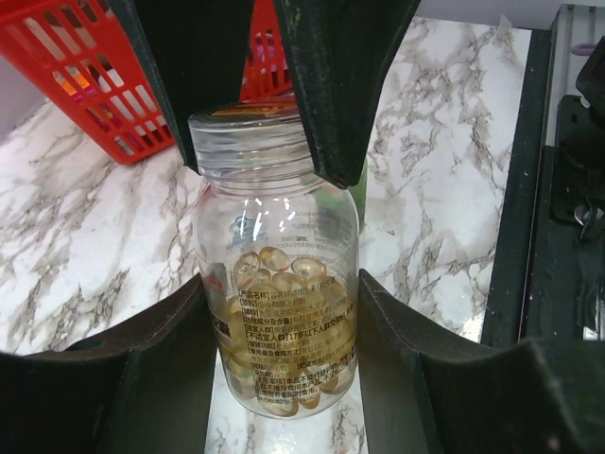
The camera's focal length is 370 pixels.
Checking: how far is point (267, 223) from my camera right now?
3.8 inches.

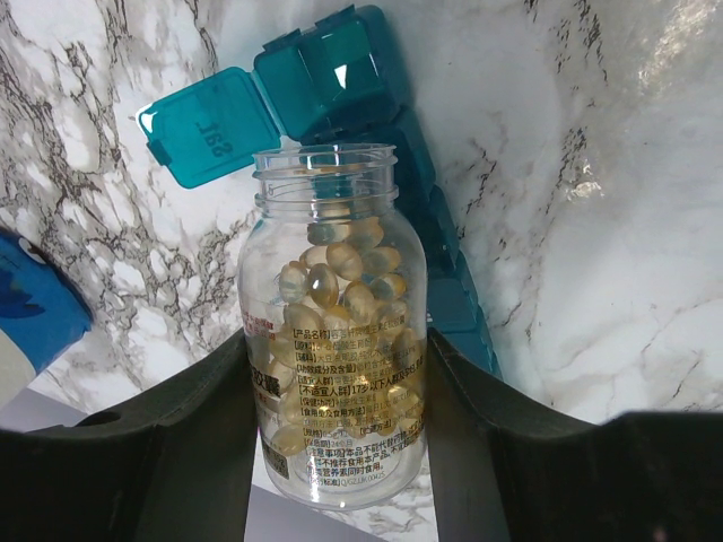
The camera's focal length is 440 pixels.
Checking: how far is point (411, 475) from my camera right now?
4.9 inches.

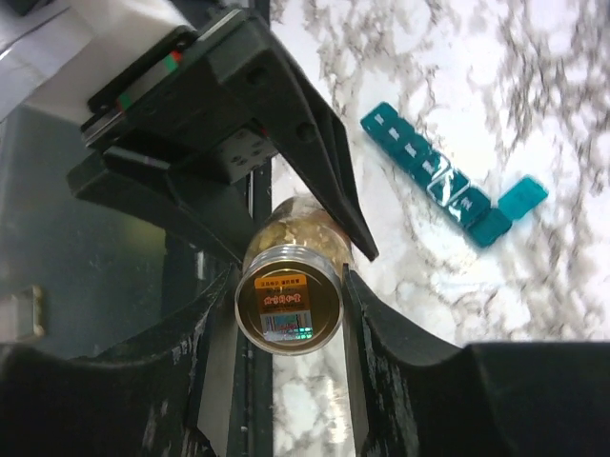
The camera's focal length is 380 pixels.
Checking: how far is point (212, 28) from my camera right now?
5.0 inches.

